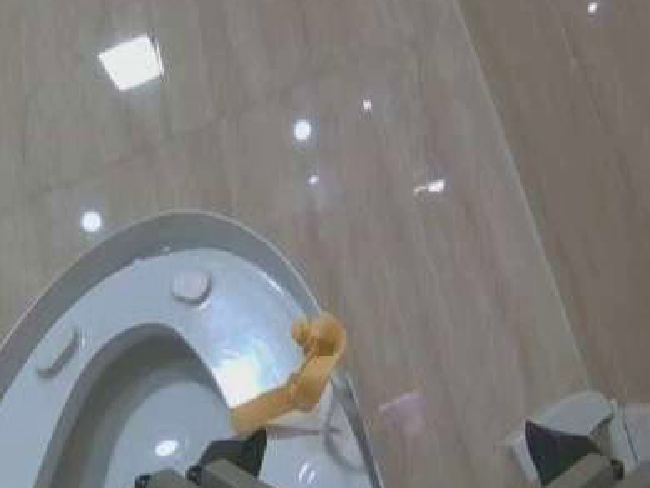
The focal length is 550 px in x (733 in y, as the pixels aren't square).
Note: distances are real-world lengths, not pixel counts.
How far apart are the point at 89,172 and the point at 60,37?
0.653ft

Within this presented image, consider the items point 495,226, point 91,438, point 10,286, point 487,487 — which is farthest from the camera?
point 10,286

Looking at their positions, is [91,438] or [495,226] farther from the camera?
[495,226]

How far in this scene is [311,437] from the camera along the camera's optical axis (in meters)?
0.400

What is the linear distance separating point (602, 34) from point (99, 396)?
0.532 m

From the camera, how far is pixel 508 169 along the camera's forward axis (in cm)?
79.6

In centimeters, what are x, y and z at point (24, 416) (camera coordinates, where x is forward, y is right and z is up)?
(50.5, -26.7, -11.6)

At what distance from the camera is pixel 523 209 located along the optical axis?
2.545ft

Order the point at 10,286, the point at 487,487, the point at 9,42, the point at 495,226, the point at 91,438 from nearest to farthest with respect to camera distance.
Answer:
the point at 91,438 → the point at 487,487 → the point at 495,226 → the point at 10,286 → the point at 9,42

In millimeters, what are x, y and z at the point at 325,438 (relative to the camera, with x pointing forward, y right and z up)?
(395, 0, -107)

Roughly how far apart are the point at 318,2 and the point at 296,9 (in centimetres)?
3.7

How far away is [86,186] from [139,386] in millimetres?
452

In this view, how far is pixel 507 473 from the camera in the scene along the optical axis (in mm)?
693

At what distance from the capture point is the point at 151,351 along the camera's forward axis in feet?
1.723

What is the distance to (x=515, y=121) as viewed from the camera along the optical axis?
2.478 ft

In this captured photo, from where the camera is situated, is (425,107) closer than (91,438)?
No

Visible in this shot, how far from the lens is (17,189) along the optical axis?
0.912 m

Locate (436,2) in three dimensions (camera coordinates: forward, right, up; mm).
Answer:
(890, 184, 295)

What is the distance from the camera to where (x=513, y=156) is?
79.4 cm

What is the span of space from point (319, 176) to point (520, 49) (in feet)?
1.064

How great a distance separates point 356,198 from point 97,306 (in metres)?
0.405

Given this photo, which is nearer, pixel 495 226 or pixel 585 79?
pixel 585 79

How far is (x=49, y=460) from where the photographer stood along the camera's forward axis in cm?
48.5
